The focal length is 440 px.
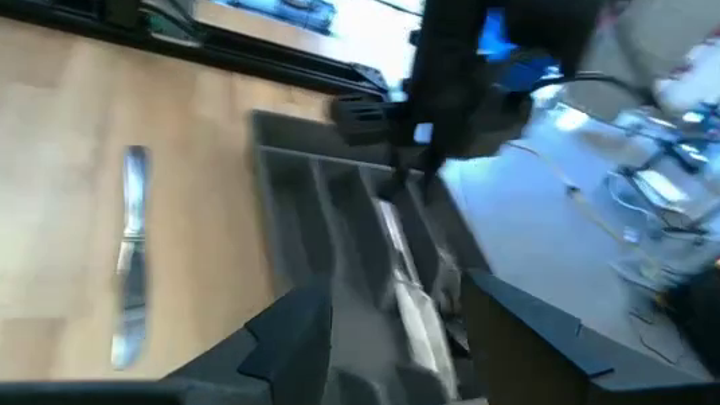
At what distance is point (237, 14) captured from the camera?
67.5cm

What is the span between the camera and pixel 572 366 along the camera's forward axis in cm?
6.0

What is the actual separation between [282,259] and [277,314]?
0.338 meters

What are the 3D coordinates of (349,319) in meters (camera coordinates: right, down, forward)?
(-0.009, 0.107, 0.395)

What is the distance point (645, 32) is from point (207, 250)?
3.757 m

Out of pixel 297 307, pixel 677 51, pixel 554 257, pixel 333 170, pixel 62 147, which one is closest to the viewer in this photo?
pixel 297 307

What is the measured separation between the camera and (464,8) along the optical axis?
31.2 cm

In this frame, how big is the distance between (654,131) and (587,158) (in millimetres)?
1081

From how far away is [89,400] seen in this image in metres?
0.033

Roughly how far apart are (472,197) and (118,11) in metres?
1.874

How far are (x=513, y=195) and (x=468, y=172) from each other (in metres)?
0.291

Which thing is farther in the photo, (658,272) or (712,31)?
(712,31)

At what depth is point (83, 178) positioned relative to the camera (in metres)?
0.375

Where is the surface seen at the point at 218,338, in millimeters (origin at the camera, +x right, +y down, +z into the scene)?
(-109, 104, 330)

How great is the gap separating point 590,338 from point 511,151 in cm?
285.1

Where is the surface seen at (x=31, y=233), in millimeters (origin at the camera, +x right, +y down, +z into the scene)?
(-246, 23, 323)

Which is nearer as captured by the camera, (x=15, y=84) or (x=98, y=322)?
(x=98, y=322)

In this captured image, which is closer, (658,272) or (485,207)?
(485,207)

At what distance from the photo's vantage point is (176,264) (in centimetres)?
35.8

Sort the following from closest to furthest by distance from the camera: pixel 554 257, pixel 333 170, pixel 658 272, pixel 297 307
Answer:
pixel 297 307 → pixel 333 170 → pixel 554 257 → pixel 658 272

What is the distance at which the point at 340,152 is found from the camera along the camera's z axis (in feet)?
1.703

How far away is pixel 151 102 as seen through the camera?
0.475 meters

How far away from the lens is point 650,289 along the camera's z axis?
2305 millimetres
